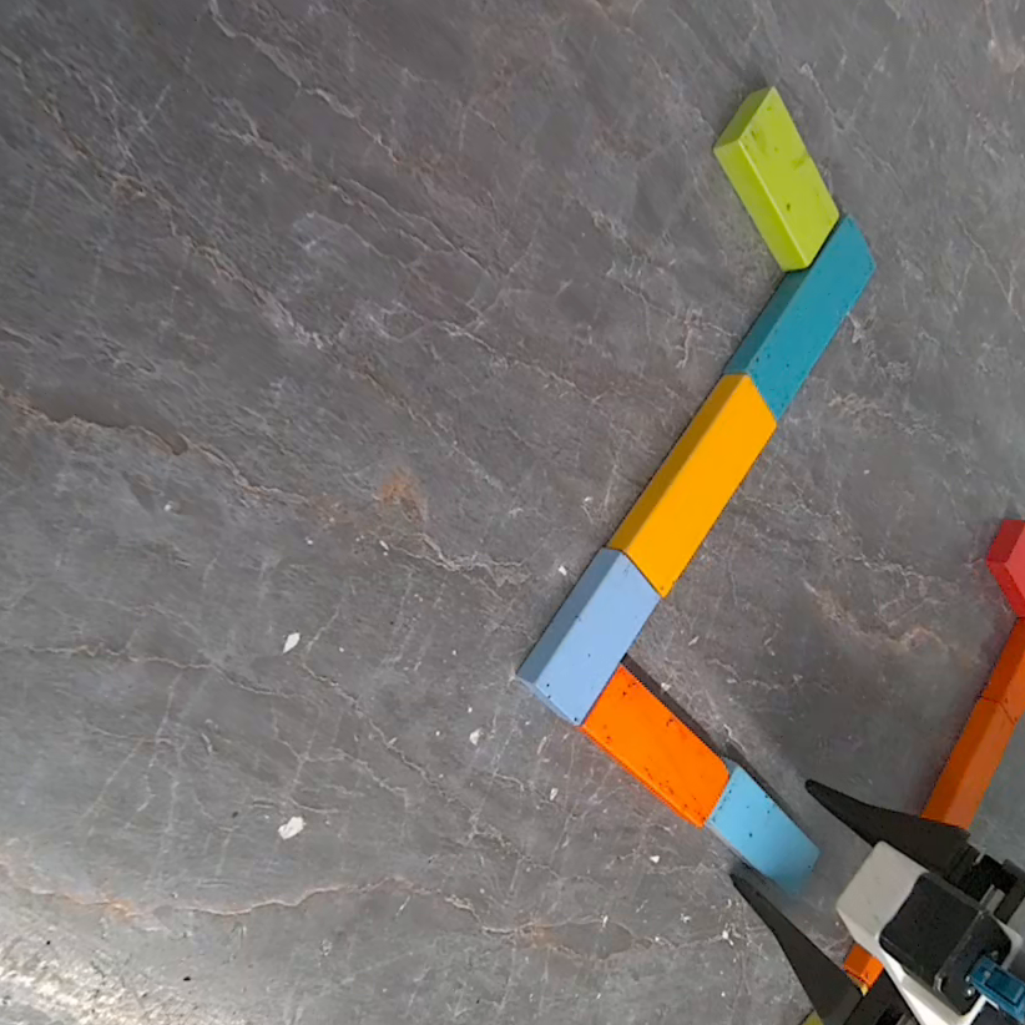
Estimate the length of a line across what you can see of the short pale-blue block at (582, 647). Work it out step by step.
Real span: about 6.0 cm
Edge pixels: (547, 702), (635, 567)
Span in pixels = sqrt((635 - 547)^2 + (702 - 567)^2) = 161 px
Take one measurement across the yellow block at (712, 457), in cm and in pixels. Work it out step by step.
Real span: about 8.8 cm
Edge pixels: (638, 567), (757, 391)
Span in pixels = sqrt((757 - 638)^2 + (567 - 391)^2) = 212 px
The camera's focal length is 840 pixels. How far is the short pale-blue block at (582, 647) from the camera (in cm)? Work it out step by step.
Depth = focal length * real span / span in pixels = 840 * 6.0 / 161 = 31.3 cm
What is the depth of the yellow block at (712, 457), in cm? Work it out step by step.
Depth = focal length * real span / span in pixels = 840 * 8.8 / 212 = 34.9 cm
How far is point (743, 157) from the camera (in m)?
0.328
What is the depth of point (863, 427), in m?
0.418
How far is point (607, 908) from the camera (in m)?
0.373
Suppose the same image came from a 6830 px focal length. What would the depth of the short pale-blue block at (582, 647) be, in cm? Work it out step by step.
Depth = focal length * real span / span in pixels = 6830 * 6.0 / 161 = 254.5 cm
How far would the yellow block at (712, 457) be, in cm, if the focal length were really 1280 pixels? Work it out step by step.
Depth = focal length * real span / span in pixels = 1280 * 8.8 / 212 = 53.1 cm
